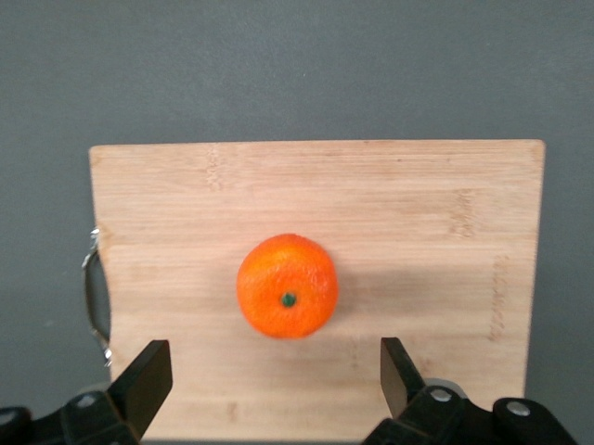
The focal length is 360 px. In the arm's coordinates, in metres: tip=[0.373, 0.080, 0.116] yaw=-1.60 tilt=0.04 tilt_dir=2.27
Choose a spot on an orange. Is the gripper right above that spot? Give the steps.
Orange: at (289, 285)
Where the gripper would land: (285, 316)
Offset right in the image ≈ 0.003 m
Offset up in the image ≈ 0.020 m
Image right, in the arm's axes = (cos(yaw), sin(yaw)) = (cos(-1.60), sin(-1.60)) = (-0.029, -1.000)
Image up, in the arm's axes = (-sin(yaw), cos(yaw)) = (1.000, -0.029)
Move = offset right × image right + offset up × image up = 0.003 × (-0.029, -1.000) + 0.020 × (1.000, -0.029) = (0.020, -0.004) m
Goal = tip + move = (0.373, 0.080) + (0.020, -0.004) = (0.393, 0.076) m
Distance to move = √(0.020² + (-0.004)²) = 0.02040 m
Lined up (within 0.02 m)? 0.02040 ≥ 0.02, so no
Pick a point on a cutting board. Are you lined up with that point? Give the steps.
Cutting board: at (445, 241)
Where the gripper would land: (285, 316)
Offset right in the image ≈ 0.117 m
Offset up in the image ≈ 0.036 m
Image right, in the arm's axes = (cos(yaw), sin(yaw)) = (cos(-1.60), sin(-1.60)) = (-0.029, -1.000)
Image up, in the arm's axes = (-sin(yaw), cos(yaw)) = (1.000, -0.029)
Move = offset right × image right + offset up × image up = 0.117 × (-0.029, -1.000) + 0.036 × (1.000, -0.029) = (0.033, -0.118) m
Goal = tip + move = (0.373, 0.080) + (0.033, -0.118) = (0.406, -0.038) m
Distance to move = √(0.033² + (-0.118)²) = 0.123 m
Lined up (within 0.02 m)? 0.123 ≥ 0.02, so no
